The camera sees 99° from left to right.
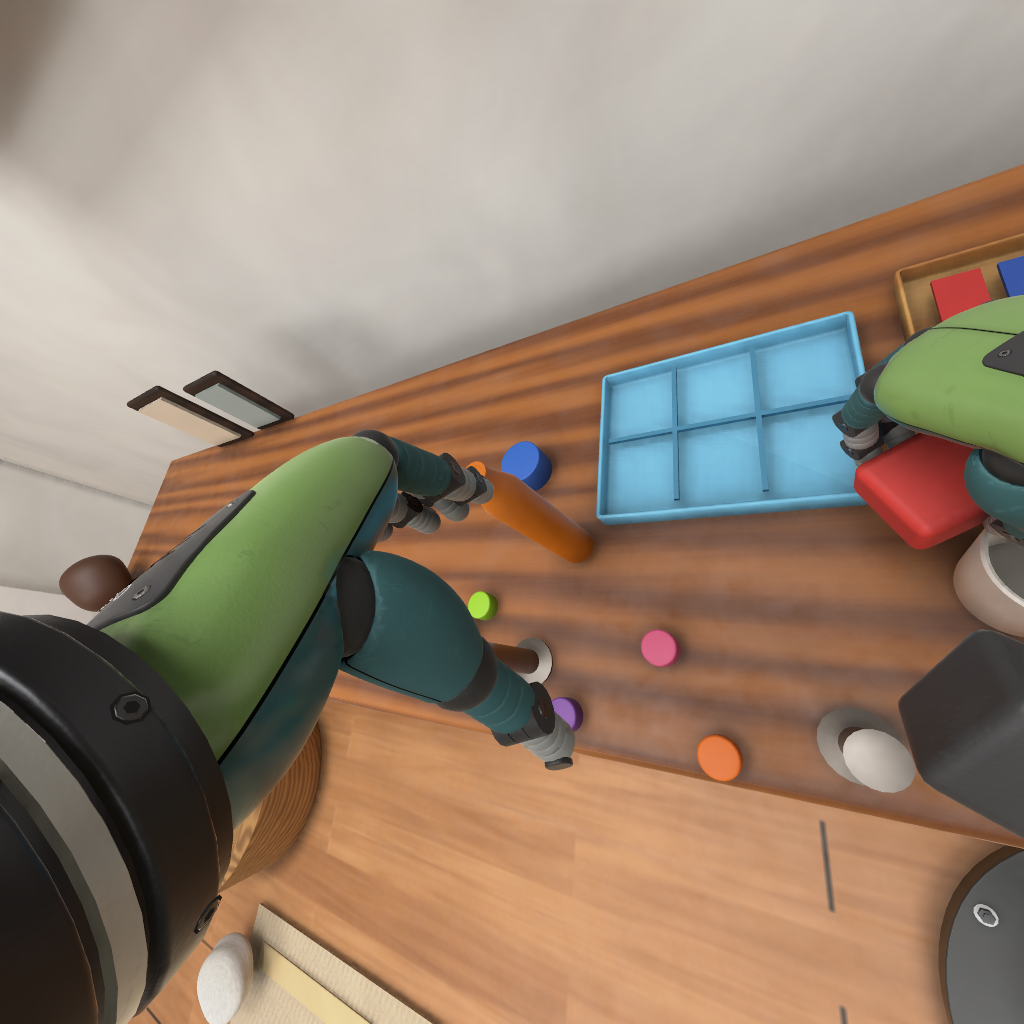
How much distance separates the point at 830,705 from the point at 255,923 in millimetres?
1910

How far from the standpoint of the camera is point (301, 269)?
2.777 ft

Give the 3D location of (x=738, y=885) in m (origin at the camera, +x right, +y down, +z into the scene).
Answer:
(0.432, 0.712, 0.836)

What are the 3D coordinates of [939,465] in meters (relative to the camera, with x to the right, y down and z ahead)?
(0.215, -0.023, 0.220)

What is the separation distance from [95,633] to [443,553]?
0.463 metres

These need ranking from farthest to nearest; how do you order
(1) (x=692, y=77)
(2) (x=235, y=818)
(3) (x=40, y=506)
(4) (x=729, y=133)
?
(3) (x=40, y=506) > (4) (x=729, y=133) > (1) (x=692, y=77) > (2) (x=235, y=818)

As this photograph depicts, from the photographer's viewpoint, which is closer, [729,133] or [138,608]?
[138,608]

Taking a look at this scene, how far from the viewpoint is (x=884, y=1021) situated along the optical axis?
0.692m

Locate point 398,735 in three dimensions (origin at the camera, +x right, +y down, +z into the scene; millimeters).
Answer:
(-354, 697, 1368)

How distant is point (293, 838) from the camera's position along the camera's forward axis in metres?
1.403

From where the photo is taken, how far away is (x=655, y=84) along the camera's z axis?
20.82 inches

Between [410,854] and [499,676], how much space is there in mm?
1430

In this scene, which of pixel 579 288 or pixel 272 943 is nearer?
pixel 579 288

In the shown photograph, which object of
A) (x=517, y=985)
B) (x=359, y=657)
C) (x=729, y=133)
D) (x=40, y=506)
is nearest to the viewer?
(x=359, y=657)

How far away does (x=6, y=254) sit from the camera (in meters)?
0.892

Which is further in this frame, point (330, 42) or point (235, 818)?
point (330, 42)

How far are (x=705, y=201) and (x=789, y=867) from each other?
3.766 feet

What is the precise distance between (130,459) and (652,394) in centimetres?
233.3

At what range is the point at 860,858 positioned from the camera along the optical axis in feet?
2.511

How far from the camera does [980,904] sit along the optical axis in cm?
65.3

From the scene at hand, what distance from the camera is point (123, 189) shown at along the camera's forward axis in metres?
0.731

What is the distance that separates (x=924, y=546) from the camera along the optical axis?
8.93 inches

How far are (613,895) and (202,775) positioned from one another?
120.2cm
